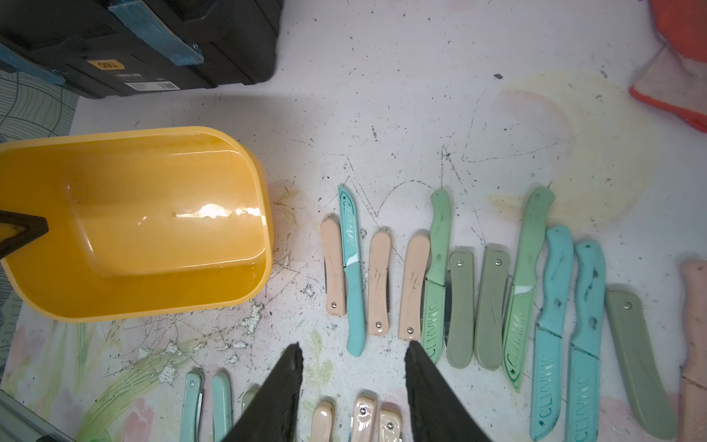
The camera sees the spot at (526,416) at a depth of 0.214 m.
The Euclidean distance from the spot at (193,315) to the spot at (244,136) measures 0.235 m.
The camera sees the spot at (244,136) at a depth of 0.344 m.
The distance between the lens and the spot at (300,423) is 0.268 m.
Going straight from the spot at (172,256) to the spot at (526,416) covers 0.388 m.
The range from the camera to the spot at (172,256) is 0.290 m.
